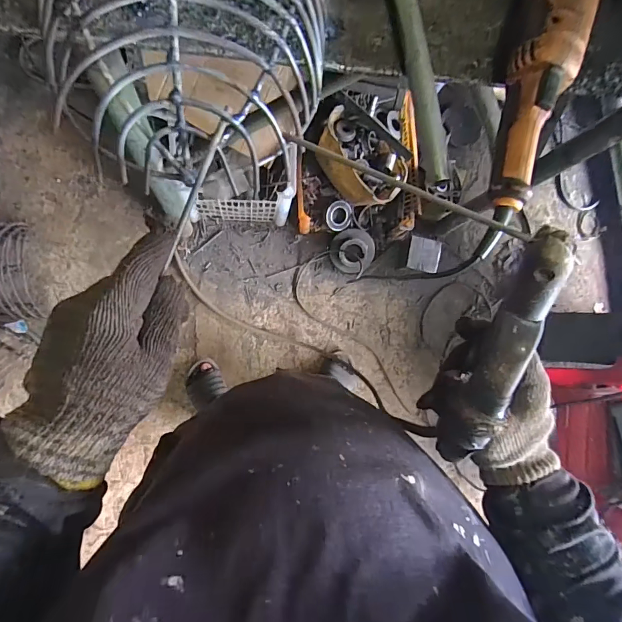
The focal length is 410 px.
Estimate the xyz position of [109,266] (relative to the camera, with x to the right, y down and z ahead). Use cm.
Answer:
(-60.1, -13.3, 121.4)

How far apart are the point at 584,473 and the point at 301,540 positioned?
1.26m

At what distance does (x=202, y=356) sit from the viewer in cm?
122.4

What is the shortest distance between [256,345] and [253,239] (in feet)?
1.07

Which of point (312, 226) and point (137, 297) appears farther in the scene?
point (312, 226)

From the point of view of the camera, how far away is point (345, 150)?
44.16 inches

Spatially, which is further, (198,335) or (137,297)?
(198,335)

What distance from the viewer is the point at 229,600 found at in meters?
0.20

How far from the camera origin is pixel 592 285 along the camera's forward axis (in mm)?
1395

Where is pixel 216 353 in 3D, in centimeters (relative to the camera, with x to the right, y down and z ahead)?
(-28.4, 12.8, 122.5)

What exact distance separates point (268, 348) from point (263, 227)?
1.226ft

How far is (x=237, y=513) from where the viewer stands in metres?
0.23

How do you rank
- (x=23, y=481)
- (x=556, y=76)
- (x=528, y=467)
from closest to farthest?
(x=23, y=481)
(x=528, y=467)
(x=556, y=76)

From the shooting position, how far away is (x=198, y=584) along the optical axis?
20.1cm

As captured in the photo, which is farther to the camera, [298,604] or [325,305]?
[325,305]

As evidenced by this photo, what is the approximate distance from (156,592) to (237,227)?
1130 millimetres

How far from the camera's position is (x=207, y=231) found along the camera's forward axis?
1234 millimetres

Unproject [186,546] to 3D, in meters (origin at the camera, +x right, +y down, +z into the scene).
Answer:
(-0.067, 0.127, 0.219)

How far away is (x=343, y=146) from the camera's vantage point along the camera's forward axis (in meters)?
1.13

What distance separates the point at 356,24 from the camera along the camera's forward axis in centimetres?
40.2

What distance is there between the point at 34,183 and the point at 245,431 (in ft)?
4.13

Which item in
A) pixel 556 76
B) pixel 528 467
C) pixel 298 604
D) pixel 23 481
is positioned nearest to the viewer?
pixel 298 604

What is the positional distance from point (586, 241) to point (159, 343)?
1.56 m
